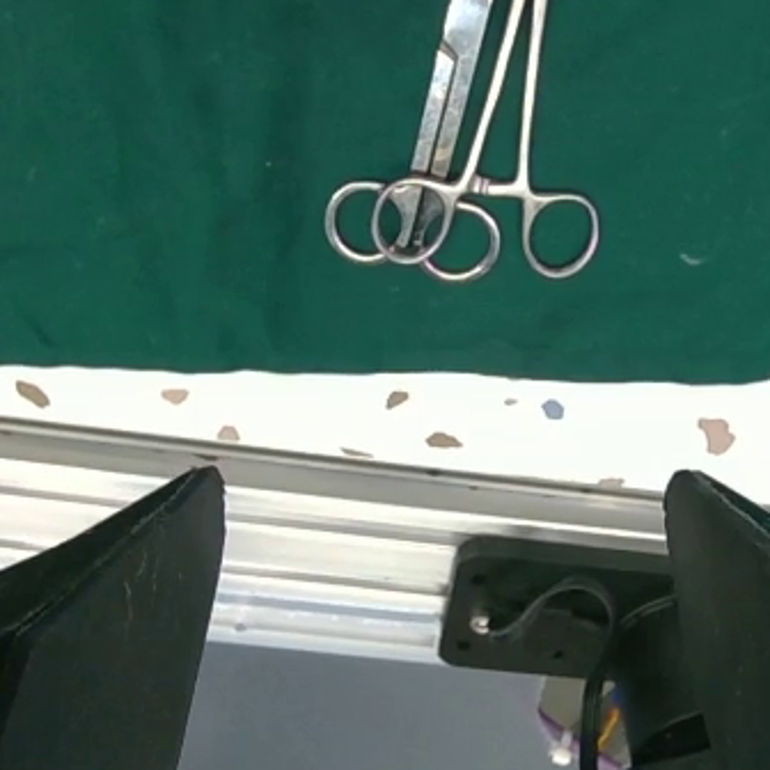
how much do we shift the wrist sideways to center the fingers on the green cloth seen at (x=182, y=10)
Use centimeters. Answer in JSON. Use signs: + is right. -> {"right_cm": -7.2}
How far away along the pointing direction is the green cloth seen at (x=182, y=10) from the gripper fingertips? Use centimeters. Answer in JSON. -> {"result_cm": 15.1}
